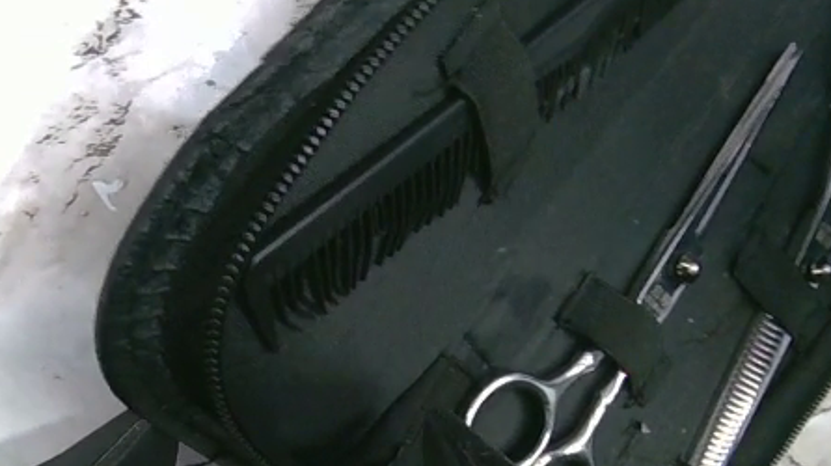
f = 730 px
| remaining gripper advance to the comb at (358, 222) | 0.03 m |
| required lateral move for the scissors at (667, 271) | Right |
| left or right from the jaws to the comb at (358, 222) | Right |
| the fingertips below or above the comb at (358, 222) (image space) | Below |
